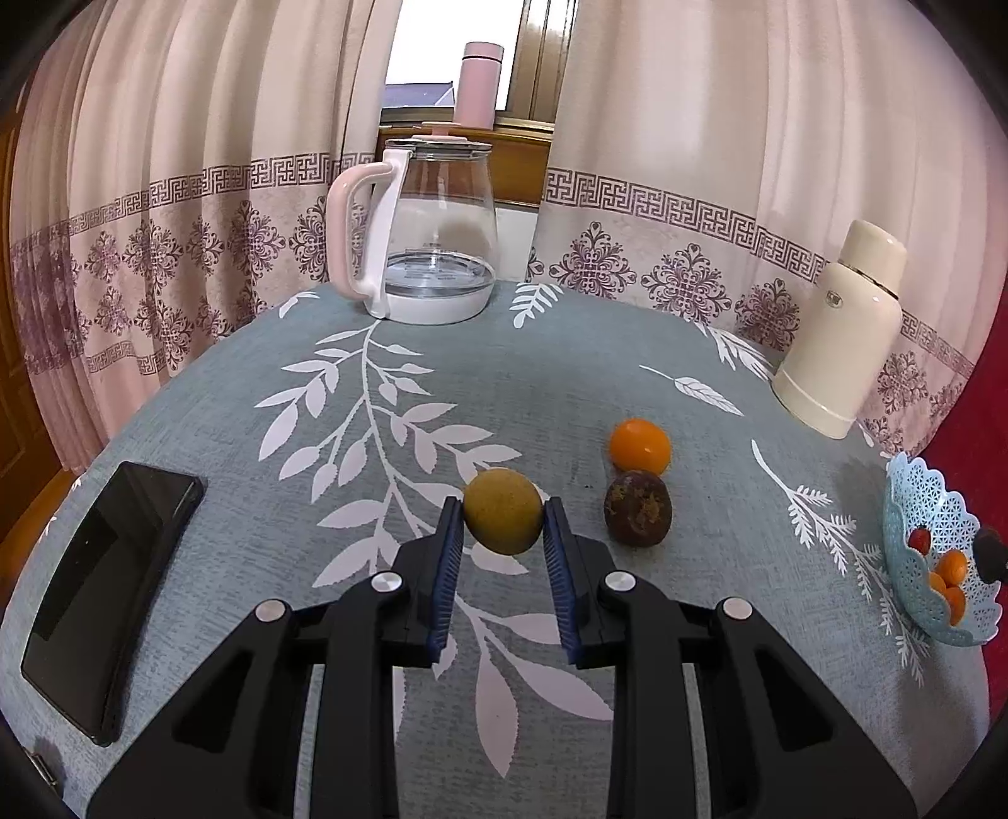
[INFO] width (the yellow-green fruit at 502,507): 2.4 cm.
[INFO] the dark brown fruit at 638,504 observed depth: 19.0 cm.
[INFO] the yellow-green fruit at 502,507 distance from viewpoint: 11.4 cm.
